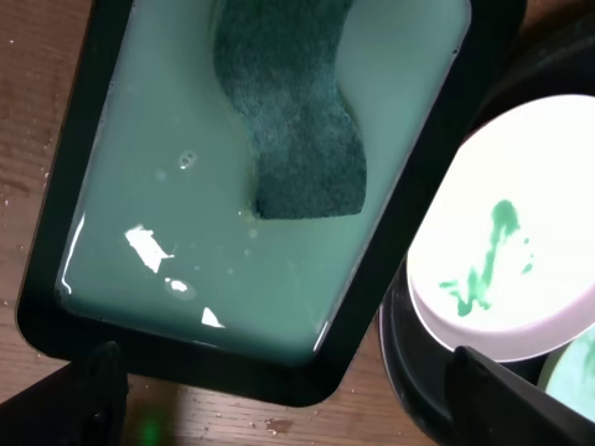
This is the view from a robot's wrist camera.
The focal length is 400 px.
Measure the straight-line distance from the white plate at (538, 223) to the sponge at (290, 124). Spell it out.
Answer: nineteen centimetres
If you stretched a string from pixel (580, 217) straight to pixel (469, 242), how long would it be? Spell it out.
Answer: eight centimetres
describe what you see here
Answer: a black-rimmed tray holds cloudy green liquid with a dark green, wavy-shaped piece lying in it. to the right there's a white dish with green smears on it, next to some dark round items. it's all on a wet-looking brown wooden surface, and dark gripper fingers show at the bottom.
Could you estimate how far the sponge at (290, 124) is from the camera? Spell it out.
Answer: twenty-one centimetres
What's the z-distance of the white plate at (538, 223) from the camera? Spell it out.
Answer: twenty-eight centimetres
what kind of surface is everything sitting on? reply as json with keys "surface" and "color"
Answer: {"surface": "wood", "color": "brown"}
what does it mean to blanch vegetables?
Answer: boil them briefly, then cool them in ice water
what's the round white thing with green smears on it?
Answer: it looks like a white plate or shallow bowl.
